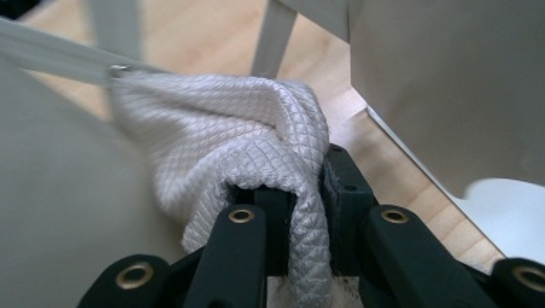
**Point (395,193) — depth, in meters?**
about 0.161 meters

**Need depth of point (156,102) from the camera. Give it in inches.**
about 4.3 inches

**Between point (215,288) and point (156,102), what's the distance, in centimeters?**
about 7.7 centimeters

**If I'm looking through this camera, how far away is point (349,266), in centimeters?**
about 8.1 centimeters

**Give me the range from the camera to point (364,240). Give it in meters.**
about 0.076 meters

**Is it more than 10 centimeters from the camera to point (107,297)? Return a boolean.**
false

